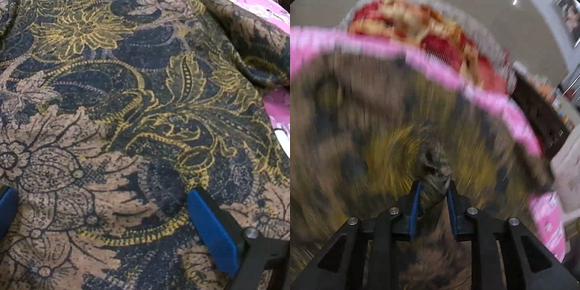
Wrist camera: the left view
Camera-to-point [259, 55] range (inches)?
Its depth is about 5.9in.
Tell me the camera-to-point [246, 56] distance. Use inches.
Looks like 6.5in.
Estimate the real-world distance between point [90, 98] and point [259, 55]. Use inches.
I get 6.0in.
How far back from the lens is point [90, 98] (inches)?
5.3in, roughly.
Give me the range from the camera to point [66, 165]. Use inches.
Depth: 4.2in.
